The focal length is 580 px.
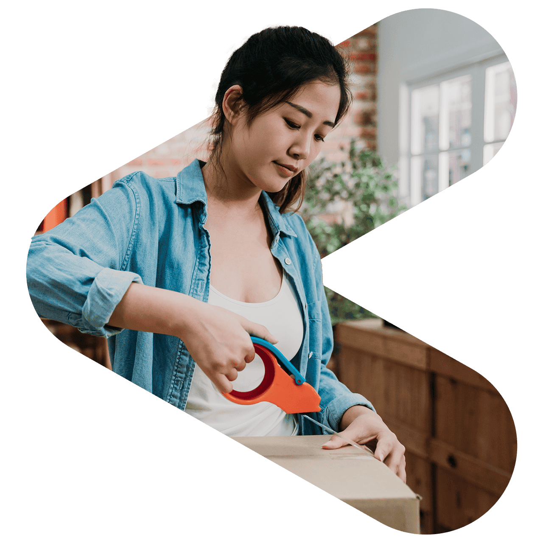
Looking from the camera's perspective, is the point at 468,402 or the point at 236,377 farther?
the point at 468,402

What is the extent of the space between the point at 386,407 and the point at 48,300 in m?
0.85

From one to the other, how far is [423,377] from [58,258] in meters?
0.95

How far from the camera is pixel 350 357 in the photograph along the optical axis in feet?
4.86

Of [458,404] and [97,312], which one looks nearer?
[97,312]

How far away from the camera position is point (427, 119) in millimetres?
1544

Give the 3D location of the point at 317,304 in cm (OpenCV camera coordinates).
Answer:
(11, 8, 144)

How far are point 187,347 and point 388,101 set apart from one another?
2.78 feet

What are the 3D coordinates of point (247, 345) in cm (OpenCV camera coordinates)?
(-5, 15, 117)

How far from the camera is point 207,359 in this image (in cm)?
117

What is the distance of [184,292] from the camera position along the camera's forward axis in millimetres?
1242

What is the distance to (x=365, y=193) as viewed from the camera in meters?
1.60

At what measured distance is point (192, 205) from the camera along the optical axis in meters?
1.29

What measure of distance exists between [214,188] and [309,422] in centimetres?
59

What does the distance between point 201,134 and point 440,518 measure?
3.59 feet

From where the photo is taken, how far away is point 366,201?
1.61 m

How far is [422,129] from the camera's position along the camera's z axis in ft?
5.09

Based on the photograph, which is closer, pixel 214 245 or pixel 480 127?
pixel 214 245

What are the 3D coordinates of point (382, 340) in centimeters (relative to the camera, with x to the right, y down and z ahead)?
(30, 18, 154)

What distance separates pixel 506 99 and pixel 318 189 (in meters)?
0.54

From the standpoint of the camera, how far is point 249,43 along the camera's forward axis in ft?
4.17
